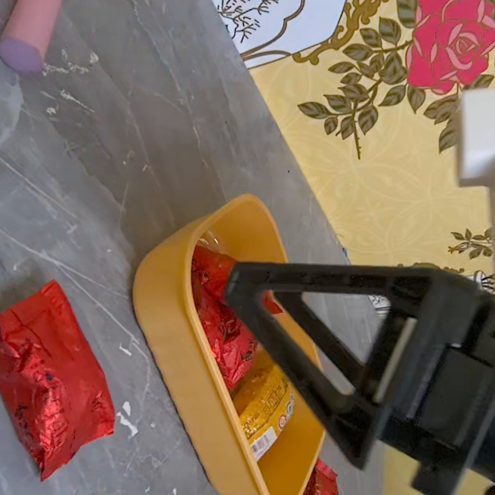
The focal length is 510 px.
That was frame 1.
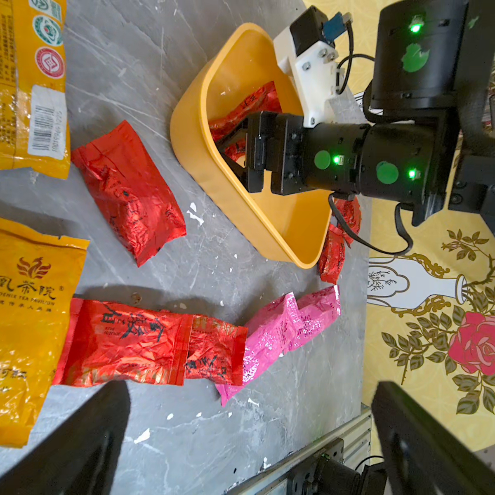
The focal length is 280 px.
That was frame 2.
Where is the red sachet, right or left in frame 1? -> left
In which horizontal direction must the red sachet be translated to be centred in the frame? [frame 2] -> right
